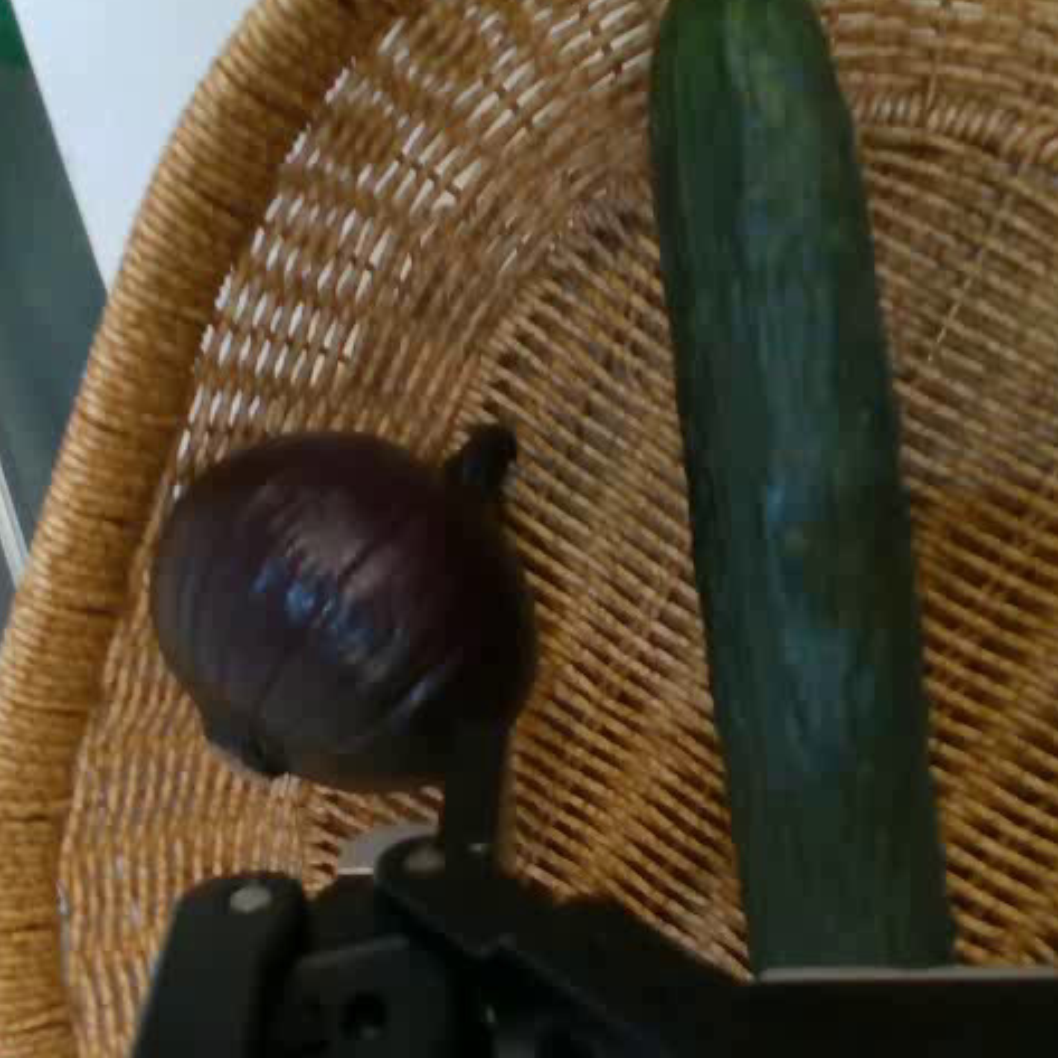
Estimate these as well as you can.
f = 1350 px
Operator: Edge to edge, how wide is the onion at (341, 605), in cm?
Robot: Approx. 7.4 centimetres
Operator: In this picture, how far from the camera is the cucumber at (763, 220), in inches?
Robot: Approx. 9.2 inches
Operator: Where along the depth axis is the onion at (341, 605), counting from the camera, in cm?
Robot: Approx. 24.9 centimetres
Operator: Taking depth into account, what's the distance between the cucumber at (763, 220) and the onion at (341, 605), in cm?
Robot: Approx. 10.2 centimetres
